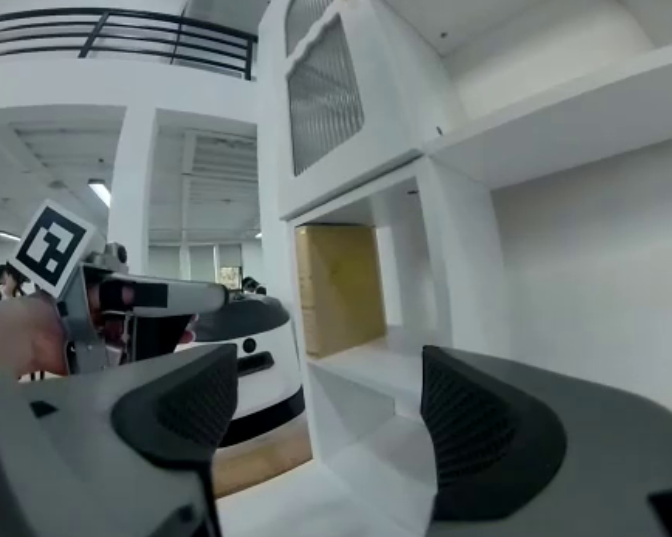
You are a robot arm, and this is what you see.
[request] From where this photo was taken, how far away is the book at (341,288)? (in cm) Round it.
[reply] 42 cm
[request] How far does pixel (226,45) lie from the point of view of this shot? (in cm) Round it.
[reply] 162 cm
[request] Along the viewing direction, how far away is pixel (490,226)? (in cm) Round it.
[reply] 31 cm
